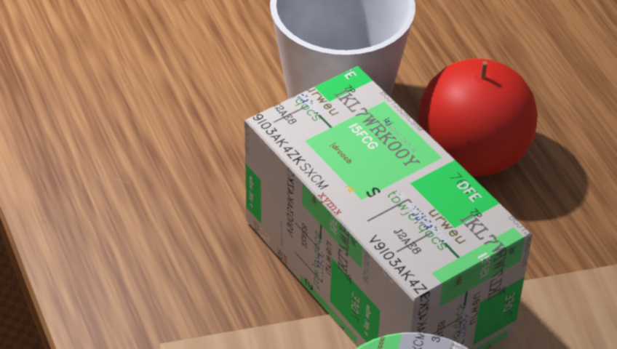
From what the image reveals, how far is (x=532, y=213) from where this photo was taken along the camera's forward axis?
0.820m

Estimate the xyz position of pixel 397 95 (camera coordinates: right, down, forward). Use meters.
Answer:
(0.049, -0.043, 0.877)

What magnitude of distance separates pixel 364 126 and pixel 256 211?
77 millimetres

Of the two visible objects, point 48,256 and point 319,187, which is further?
point 48,256

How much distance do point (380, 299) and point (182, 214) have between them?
0.145 m

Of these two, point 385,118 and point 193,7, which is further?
point 193,7

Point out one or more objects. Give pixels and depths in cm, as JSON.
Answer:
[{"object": "box", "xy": [381, 218], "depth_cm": 71.6}]

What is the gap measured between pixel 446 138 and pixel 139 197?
0.160 m

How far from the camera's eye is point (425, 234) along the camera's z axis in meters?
0.710

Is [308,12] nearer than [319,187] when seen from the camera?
No

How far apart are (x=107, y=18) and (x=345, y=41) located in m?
0.144

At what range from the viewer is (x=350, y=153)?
0.743m

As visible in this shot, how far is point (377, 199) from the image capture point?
2.375 ft

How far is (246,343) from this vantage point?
760 millimetres

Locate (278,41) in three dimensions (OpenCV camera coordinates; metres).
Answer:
(-0.015, -0.068, 0.816)

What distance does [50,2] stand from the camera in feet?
3.030

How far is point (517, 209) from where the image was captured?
82.2 cm

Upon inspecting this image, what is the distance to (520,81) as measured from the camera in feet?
2.666
